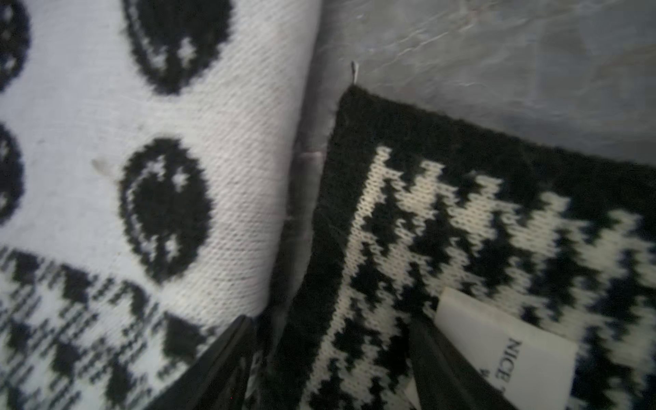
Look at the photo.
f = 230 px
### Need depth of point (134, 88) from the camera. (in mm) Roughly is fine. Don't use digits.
One hundred twelve millimetres.

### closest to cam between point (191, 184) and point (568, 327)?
Point (568, 327).

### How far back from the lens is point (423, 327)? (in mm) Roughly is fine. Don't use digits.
Eighty-four millimetres.

